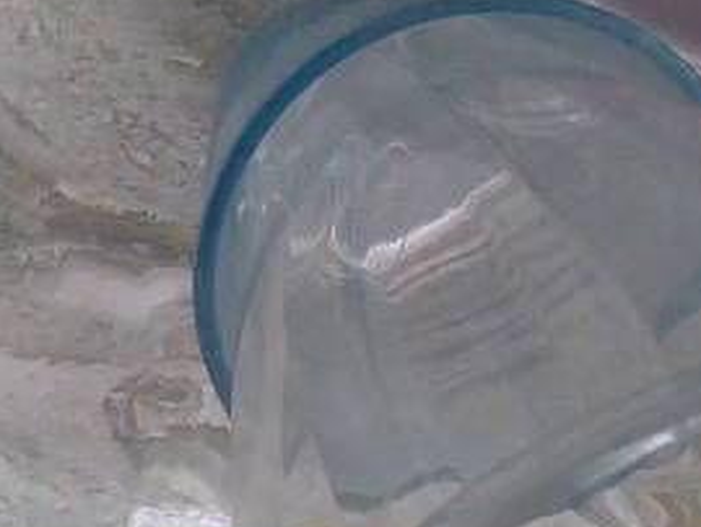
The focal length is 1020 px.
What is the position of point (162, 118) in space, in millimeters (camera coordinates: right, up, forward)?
(-51, 40, 273)

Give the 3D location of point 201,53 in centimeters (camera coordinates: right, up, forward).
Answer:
(-4.0, 5.7, 27.0)

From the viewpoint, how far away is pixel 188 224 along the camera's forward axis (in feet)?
0.93

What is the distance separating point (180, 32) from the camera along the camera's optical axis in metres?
0.27

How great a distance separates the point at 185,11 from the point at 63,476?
14.1 centimetres

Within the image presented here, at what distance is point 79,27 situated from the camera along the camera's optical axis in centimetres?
26.4

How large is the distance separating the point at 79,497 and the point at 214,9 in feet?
0.49

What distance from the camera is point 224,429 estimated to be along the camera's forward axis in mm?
301

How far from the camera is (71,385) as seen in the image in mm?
291

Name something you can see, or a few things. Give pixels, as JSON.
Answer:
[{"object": "translucent blue cup", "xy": [237, 162]}, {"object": "clear cup", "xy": [634, 356]}]

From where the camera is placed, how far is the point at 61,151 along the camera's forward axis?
272mm

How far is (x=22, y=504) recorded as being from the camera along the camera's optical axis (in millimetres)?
299

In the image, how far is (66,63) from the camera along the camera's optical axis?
0.27m

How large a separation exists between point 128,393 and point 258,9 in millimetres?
116
